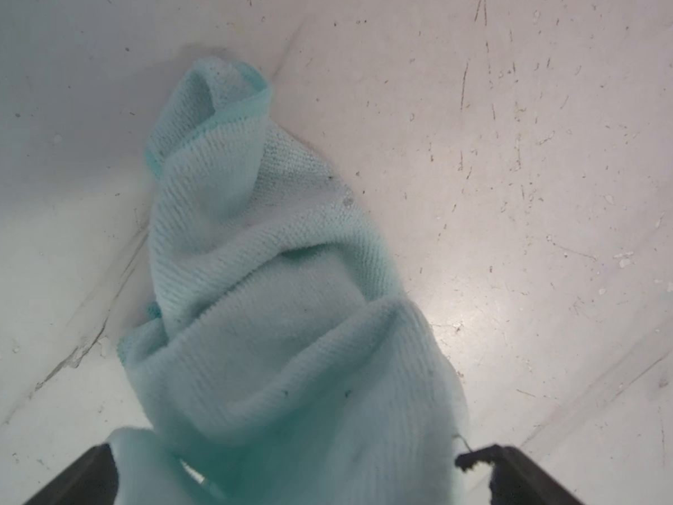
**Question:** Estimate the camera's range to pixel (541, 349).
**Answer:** 22.4 centimetres, roughly.

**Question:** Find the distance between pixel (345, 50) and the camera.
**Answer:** About 17.7 centimetres.

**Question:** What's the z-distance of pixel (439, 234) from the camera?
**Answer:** Roughly 20.1 centimetres.

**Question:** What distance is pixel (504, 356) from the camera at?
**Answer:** Looks like 22.1 centimetres.

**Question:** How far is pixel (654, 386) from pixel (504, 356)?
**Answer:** Approximately 9.9 centimetres.

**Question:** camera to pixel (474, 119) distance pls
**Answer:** Depth: 19.2 centimetres.

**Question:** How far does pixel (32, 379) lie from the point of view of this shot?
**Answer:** Pixel (32, 379) sits about 18.7 centimetres away.

